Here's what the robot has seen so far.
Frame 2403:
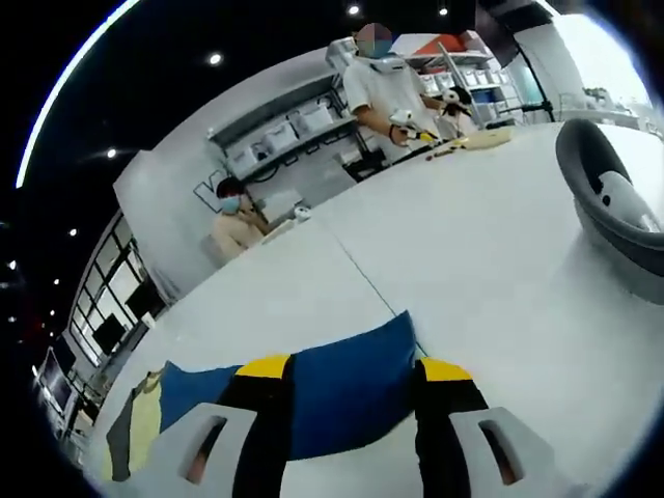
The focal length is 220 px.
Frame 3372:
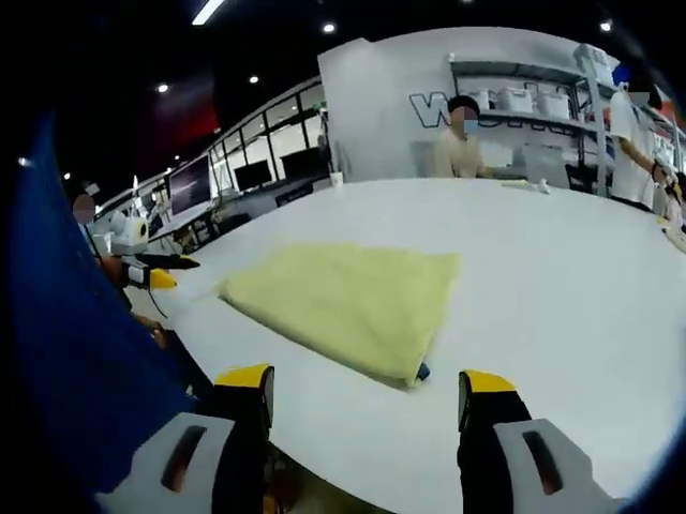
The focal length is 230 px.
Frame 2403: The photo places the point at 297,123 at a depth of 191 cm.
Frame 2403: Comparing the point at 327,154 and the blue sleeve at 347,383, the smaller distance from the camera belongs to the blue sleeve at 347,383.
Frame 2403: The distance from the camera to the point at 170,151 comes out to 186 cm.
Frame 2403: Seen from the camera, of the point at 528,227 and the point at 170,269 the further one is the point at 170,269.
